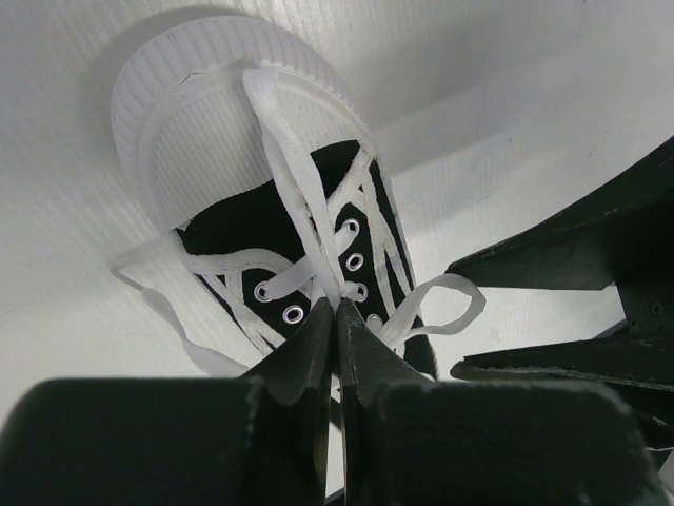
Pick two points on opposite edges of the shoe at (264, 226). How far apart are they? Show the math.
Real size ≈ 8.3 cm
Opposite edges: (194, 272), (376, 155)
Apparent size = sqrt((376 - 194)^2 + (272 - 155)^2) = 216 px
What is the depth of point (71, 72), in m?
0.137
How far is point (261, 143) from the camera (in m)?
0.140
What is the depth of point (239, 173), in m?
0.142
